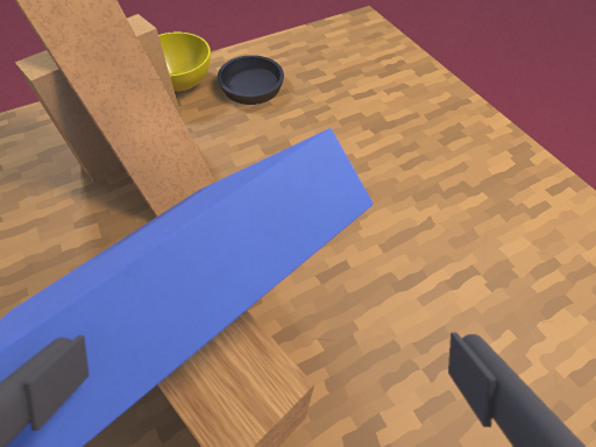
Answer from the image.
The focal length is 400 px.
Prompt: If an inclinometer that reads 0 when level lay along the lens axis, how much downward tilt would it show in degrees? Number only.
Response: 56

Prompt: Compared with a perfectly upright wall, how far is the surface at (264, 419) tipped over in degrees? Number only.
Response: 90

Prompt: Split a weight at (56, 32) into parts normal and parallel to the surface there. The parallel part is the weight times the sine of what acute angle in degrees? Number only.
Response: 55

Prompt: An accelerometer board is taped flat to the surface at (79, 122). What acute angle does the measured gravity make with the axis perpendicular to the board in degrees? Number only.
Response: 90

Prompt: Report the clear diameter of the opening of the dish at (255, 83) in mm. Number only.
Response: 73

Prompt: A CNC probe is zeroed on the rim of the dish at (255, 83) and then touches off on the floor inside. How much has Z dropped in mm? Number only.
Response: 12

